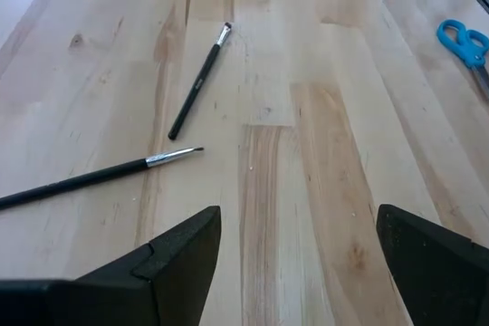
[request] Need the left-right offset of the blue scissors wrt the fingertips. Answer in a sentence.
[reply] The left/right gap between the gripper fingers and the blue scissors measures 18.7 cm right.
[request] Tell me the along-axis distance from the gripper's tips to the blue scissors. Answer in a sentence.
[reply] The approach-axis offset between the TCP and the blue scissors is 21.5 cm.
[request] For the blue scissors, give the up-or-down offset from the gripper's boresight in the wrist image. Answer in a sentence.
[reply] The up/down move of the end effector in its own frame that lines it up with the blue scissors is 6.3 cm up.
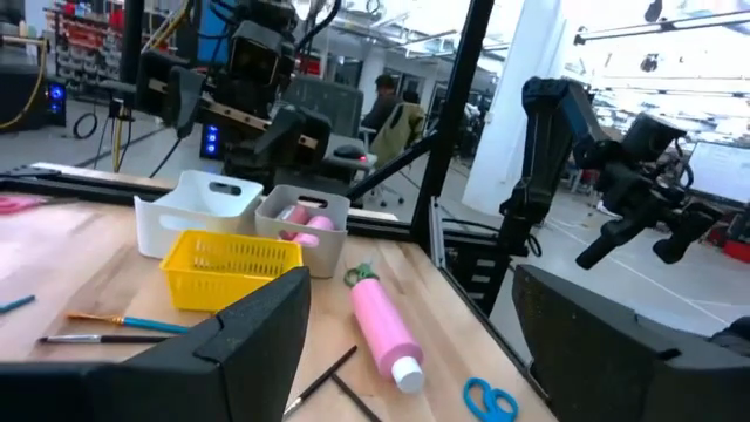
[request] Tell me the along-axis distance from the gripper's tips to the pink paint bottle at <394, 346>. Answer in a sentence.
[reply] The approach-axis offset between the TCP and the pink paint bottle at <394, 346> is 21.0 cm.
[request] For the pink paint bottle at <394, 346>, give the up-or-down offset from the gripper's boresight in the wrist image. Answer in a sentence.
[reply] The up/down move of the end effector in its own frame that lines it up with the pink paint bottle at <394, 346> is 19.3 cm down.
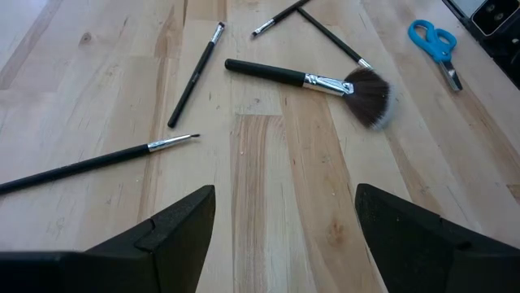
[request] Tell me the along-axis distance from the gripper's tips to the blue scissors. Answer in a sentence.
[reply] The approach-axis offset between the TCP and the blue scissors is 21.8 cm.
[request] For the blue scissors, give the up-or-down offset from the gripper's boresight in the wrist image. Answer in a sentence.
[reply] The up/down move of the end effector in its own frame that lines it up with the blue scissors is 6.2 cm up.
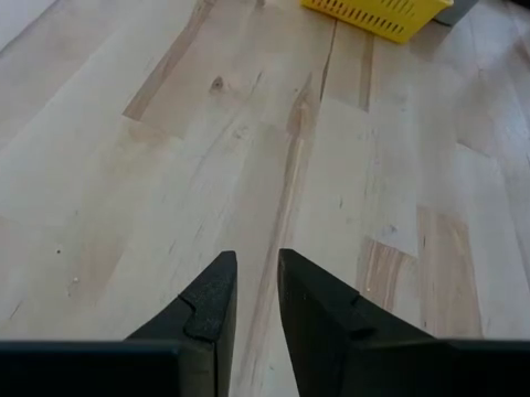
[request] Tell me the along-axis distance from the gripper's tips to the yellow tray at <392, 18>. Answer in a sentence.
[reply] The approach-axis offset between the TCP and the yellow tray is 31.9 cm.
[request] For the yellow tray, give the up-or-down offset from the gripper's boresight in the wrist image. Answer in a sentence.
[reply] The up/down move of the end effector in its own frame that lines it up with the yellow tray is 11.0 cm up.
